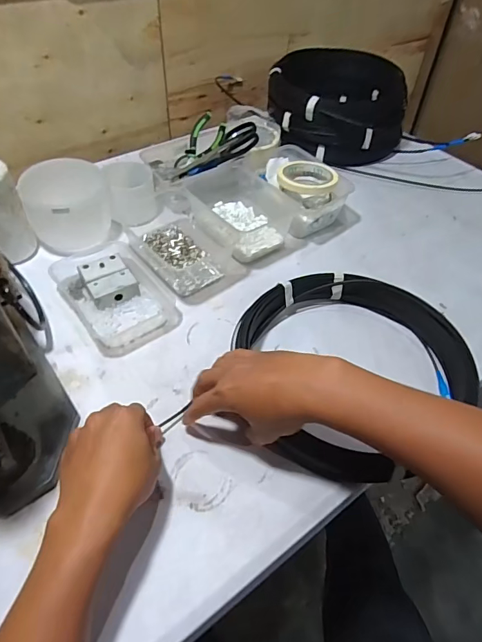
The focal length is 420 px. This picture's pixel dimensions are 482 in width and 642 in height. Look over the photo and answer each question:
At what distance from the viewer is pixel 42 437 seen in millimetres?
447

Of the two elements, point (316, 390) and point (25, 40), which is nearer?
point (316, 390)

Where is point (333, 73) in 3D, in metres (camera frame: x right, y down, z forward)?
(0.210, -0.561, 0.955)

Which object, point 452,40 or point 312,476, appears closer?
point 312,476

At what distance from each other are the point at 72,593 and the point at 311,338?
1.258 feet

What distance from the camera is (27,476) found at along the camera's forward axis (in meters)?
0.422

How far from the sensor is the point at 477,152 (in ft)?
4.528

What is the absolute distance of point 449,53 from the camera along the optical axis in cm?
132.3

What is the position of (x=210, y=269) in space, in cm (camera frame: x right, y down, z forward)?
(-4.7, -7.9, 64.2)

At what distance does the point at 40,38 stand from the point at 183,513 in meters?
0.828

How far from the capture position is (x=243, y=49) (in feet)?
3.322

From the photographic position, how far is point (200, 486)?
0.433 metres

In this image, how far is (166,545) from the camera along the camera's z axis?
39.1 centimetres

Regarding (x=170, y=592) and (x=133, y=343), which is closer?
(x=170, y=592)

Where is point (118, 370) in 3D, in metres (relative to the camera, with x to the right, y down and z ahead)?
(-0.153, 0.062, 0.528)

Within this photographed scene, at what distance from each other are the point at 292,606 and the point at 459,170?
100.7cm

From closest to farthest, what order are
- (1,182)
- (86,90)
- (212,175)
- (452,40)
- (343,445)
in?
1. (343,445)
2. (1,182)
3. (212,175)
4. (86,90)
5. (452,40)

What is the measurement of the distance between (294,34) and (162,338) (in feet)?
3.074

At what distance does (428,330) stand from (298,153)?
0.422 metres

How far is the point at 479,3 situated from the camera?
1.202 metres

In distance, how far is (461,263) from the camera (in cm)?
66.9

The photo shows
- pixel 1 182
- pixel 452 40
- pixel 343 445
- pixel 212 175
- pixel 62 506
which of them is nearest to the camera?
pixel 62 506

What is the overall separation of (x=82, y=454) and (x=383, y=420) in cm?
25.3
